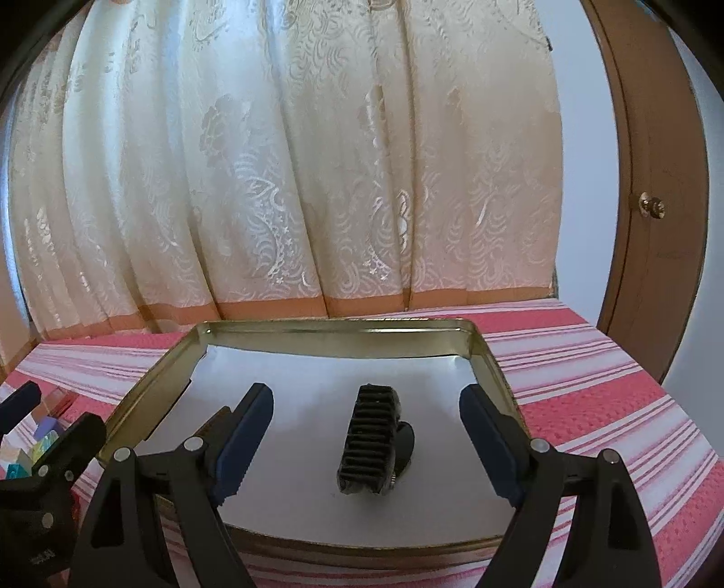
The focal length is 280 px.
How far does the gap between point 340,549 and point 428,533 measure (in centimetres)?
6.7

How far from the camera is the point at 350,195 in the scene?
0.993 ft

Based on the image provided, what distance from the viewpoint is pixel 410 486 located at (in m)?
0.150

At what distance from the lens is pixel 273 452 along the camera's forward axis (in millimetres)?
179

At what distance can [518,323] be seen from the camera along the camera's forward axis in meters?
0.332

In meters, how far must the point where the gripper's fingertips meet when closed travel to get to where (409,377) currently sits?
0.128

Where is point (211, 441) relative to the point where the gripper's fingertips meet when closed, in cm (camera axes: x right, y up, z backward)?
(-4.8, -0.3, 6.1)

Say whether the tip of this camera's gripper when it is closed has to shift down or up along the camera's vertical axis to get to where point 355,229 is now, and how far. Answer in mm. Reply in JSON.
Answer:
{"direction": "up", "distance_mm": 135}

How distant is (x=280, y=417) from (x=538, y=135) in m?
0.432

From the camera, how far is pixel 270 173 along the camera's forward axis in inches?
10.61

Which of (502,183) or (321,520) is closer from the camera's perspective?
(321,520)

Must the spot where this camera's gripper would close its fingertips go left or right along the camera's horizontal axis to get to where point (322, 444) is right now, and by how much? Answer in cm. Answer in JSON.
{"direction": "left", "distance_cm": 3.2}

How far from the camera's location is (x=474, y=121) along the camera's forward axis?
0.251m

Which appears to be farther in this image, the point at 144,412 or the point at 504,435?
the point at 144,412

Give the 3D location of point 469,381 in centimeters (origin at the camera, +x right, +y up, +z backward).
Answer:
(9.3, -6.3, -23.2)

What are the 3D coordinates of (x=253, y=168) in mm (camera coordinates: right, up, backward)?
(-126, 161, -264)

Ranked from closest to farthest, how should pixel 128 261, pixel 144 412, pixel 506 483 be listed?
pixel 506 483, pixel 144 412, pixel 128 261

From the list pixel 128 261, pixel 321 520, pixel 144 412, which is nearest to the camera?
pixel 321 520

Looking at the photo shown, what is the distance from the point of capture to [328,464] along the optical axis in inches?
6.68

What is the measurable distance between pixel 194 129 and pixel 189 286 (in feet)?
0.705

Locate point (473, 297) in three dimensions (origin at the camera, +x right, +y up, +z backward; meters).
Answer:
(0.157, 0.021, -0.382)

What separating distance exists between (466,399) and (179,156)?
39.9 centimetres

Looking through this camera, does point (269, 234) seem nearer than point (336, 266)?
Yes

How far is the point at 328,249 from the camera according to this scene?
0.337m

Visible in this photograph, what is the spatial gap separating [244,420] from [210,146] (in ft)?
1.072

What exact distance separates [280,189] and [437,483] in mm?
315

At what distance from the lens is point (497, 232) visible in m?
0.331
